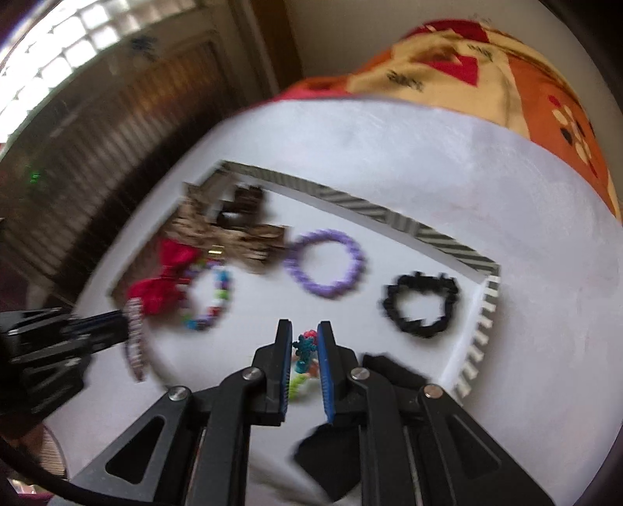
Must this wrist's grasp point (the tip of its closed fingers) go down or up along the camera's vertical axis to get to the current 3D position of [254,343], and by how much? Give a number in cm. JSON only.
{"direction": "down", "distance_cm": 2.9}

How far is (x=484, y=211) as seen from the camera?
0.602 feet

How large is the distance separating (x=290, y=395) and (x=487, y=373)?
166mm

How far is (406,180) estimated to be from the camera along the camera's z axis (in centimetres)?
22.0

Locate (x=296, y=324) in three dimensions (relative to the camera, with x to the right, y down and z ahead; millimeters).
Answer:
(-4, 49, 195)

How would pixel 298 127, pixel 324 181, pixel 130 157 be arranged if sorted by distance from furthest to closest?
1. pixel 130 157
2. pixel 298 127
3. pixel 324 181

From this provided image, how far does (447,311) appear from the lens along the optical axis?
0.527 feet

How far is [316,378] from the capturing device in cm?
16.9

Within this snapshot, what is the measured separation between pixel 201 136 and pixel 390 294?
538 mm

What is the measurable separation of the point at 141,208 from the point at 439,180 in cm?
43.4

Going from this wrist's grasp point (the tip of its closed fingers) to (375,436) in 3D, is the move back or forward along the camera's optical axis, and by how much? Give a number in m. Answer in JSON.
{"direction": "back", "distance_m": 0.084}

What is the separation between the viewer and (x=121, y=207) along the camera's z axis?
0.382 meters

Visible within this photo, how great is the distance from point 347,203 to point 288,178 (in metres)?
0.069

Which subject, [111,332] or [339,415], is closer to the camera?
[339,415]

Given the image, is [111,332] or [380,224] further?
[380,224]

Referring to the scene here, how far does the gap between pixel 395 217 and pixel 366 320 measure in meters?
0.090

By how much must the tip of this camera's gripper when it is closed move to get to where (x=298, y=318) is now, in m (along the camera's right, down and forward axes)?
(-0.003, 0.008, 0.068)

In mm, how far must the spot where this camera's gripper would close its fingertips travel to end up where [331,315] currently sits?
68

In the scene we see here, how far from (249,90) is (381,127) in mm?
465

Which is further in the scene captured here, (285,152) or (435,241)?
(285,152)

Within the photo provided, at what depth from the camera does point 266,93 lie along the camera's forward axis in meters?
0.552

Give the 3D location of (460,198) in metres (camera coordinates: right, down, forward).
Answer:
(0.160, -0.068, 0.195)

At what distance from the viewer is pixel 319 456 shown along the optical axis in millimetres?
117

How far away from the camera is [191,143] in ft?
1.509

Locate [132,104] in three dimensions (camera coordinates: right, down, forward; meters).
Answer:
(-0.324, -0.311, 0.290)

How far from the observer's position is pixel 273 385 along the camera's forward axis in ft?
0.233

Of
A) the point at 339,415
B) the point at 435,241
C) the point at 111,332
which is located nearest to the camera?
the point at 339,415
